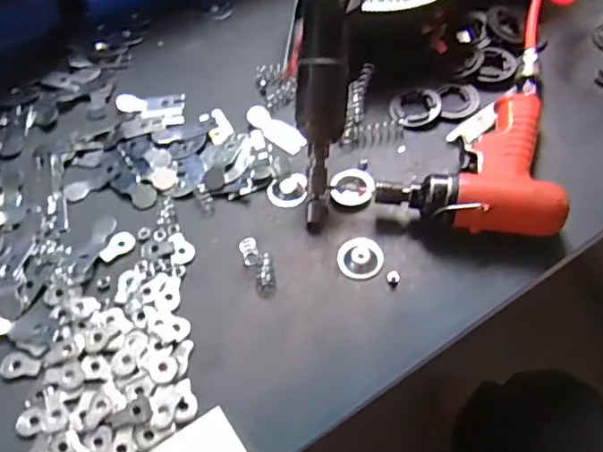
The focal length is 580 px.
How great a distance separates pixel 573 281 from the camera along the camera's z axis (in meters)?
1.001

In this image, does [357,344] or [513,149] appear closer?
[357,344]

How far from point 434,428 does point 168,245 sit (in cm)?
61.8

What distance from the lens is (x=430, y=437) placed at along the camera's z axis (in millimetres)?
903

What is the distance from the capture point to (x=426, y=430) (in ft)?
2.971

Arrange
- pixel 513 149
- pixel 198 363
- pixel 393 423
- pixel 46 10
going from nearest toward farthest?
1. pixel 198 363
2. pixel 513 149
3. pixel 46 10
4. pixel 393 423

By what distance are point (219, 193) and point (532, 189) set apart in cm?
24.7

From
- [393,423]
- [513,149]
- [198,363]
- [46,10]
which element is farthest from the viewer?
[393,423]

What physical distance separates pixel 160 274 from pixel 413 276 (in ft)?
0.645

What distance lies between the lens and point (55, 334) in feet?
1.387

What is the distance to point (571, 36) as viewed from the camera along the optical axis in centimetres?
56.3

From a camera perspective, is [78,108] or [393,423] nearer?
[78,108]

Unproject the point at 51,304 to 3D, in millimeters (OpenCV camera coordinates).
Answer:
(-191, 60, 437)

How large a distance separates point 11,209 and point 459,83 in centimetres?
41.8

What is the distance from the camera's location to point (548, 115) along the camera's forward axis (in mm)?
520

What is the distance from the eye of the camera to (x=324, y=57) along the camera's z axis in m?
0.442

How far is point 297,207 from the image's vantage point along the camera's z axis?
0.485 m

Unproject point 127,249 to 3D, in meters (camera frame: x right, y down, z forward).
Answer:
(-0.141, 0.019, 0.466)

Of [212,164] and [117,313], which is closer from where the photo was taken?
[117,313]

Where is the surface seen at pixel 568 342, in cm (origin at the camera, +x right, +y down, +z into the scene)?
(47.6, 20.9, 104.4)

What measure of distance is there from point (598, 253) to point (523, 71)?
536mm

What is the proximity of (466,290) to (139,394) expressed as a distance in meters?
0.247

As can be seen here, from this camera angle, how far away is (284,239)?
1.539 ft
